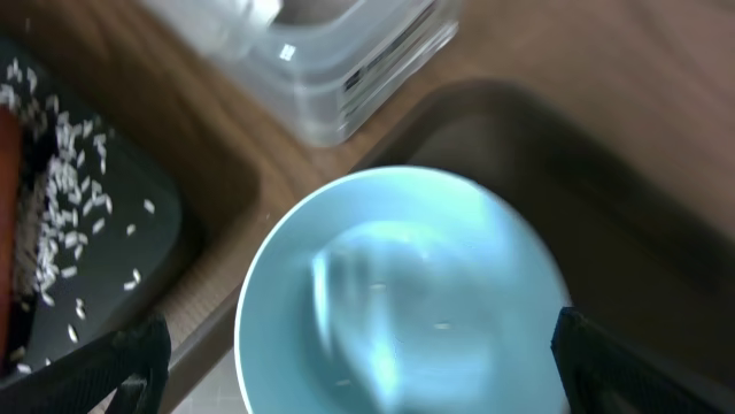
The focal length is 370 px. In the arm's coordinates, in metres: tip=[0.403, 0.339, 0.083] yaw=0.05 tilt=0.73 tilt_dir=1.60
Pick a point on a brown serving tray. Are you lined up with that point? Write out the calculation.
Brown serving tray: pixel (644, 260)
Going straight down, the gripper lands at: (361, 332)
Gap right in the image ≈ 0.145 m
Gap up in the image ≈ 0.035 m
Image right, in the arm's axes = (cos(yaw), sin(yaw)) = (cos(0.05), sin(0.05)) = (0.999, 0.050)
Image up, in the arm's axes = (-sin(yaw), cos(yaw)) = (-0.050, 0.999)
Move = gap right × image right + gap up × image up = 0.145 × (0.999, 0.050) + 0.035 × (-0.050, 0.999) = (0.143, 0.042) m
New position = tip + move = (0.403, 0.339) + (0.143, 0.042) = (0.546, 0.381) m
Distance to move = √(0.143² + 0.042²) = 0.149 m
Lined up (within 0.02 m)? 0.149 ≥ 0.02, so no
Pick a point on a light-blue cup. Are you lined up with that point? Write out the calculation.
Light-blue cup: pixel (404, 299)
Going straight down, the gripper lands at: (361, 332)
Gap right in the image ≈ 0.020 m
Gap up in the image ≈ 0.015 m
Image right, in the arm's axes = (cos(yaw), sin(yaw)) = (cos(0.05), sin(0.05)) = (0.999, 0.050)
Image up, in the arm's axes = (-sin(yaw), cos(yaw)) = (-0.050, 0.999)
Move = gap right × image right + gap up × image up = 0.020 × (0.999, 0.050) + 0.015 × (-0.050, 0.999) = (0.019, 0.016) m
New position = tip + move = (0.403, 0.339) + (0.019, 0.016) = (0.422, 0.355) m
Distance to move = √(0.019² + 0.016²) = 0.025 m
Lined up (within 0.02 m)? 0.025 ≥ 0.02, so no
